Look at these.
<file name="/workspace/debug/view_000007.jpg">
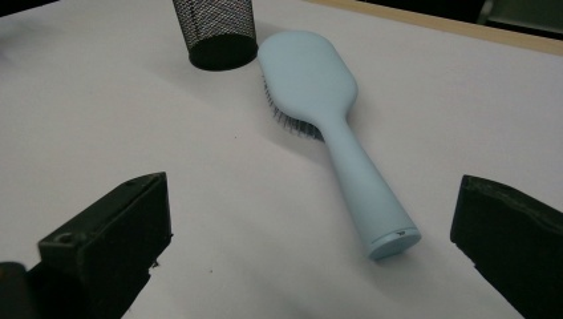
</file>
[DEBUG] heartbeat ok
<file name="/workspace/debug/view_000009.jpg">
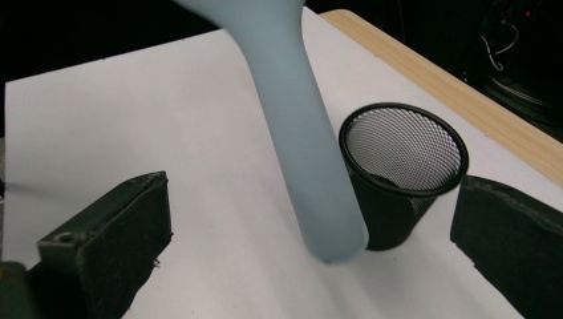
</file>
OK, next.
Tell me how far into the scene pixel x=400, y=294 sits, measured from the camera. 0.236 metres
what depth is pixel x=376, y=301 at 0.233 metres
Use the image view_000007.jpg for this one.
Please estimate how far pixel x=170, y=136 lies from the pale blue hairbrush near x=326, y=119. 0.136 metres
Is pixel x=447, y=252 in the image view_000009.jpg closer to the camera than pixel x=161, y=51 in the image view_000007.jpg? Yes
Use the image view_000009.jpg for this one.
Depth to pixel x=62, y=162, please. 0.320 metres
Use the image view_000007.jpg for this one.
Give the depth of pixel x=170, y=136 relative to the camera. 0.251 metres
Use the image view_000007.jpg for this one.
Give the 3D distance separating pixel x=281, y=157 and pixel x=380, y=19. 0.285 metres
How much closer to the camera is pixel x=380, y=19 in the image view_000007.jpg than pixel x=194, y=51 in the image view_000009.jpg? 0.075 metres
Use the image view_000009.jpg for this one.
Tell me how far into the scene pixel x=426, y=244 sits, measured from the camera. 0.263 metres
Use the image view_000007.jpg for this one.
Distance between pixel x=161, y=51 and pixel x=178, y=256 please 0.284 metres
